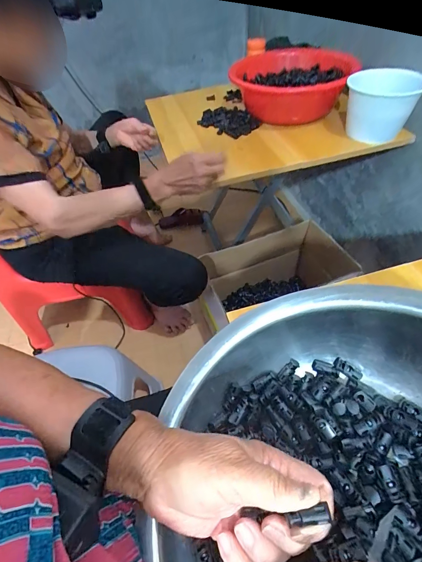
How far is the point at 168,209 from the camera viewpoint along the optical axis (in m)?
1.284

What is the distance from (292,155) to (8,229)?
76.2 centimetres

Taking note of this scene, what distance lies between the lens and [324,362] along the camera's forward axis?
12.68 inches

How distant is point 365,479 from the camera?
26.4 cm

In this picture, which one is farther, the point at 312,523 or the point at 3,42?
the point at 3,42

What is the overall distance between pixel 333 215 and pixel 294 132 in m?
0.433

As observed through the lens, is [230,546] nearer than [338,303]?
Yes

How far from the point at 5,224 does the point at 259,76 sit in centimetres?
79.3

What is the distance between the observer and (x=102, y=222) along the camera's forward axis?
57.6 cm

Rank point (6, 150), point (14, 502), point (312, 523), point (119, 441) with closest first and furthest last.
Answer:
point (14, 502) → point (312, 523) → point (119, 441) → point (6, 150)

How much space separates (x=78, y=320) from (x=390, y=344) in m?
0.985

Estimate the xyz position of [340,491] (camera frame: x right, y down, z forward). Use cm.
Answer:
(11.5, 18.8, 26.3)

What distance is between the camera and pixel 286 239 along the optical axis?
87.8 cm

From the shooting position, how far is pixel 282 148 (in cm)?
85.7

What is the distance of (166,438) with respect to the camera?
209 millimetres

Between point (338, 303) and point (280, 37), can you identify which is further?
point (280, 37)

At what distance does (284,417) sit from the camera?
309 millimetres

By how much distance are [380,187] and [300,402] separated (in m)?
0.806

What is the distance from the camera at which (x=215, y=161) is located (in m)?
0.572

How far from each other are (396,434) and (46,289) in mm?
829

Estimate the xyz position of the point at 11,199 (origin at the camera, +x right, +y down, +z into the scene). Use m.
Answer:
(-0.359, -0.146, 0.530)

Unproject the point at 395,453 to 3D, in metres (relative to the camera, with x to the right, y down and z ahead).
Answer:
(0.169, 0.157, 0.270)

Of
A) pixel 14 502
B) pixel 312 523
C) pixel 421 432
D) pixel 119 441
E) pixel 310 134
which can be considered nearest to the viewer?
pixel 14 502
